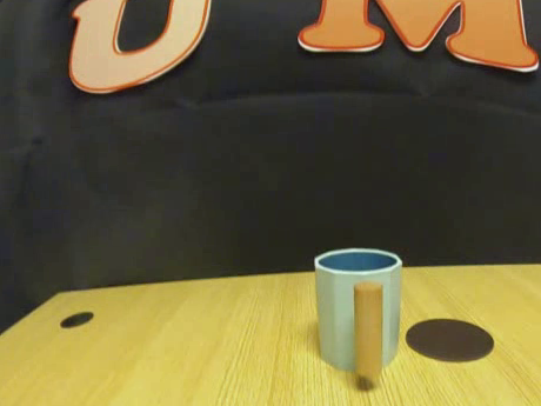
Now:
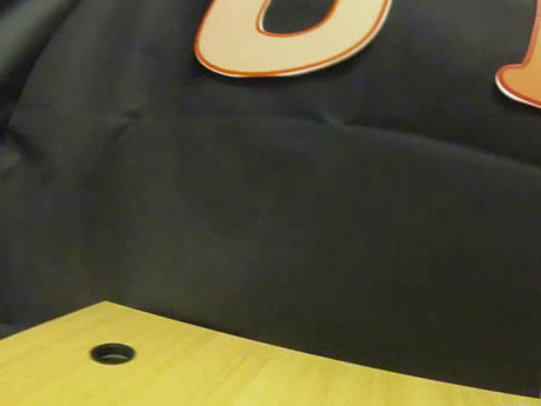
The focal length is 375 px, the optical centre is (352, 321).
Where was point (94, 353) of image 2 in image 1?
[66, 324]
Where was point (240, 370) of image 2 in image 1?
[174, 302]
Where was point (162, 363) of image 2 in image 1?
[117, 314]
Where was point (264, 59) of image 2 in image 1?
[126, 73]
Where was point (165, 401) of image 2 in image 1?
[125, 334]
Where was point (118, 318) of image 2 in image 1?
[72, 300]
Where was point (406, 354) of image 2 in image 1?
[296, 260]
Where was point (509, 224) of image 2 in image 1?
[339, 141]
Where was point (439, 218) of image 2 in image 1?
[284, 152]
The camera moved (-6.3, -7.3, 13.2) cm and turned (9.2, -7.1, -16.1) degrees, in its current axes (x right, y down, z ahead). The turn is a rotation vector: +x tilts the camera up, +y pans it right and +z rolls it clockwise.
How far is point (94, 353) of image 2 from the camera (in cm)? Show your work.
In image 1: (66, 324)
Lens distortion: too large to triangulate
Depth ≈ 36.4 cm
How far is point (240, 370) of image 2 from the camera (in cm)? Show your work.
In image 1: (174, 302)
Lens distortion: too large to triangulate
Depth ≈ 41.4 cm
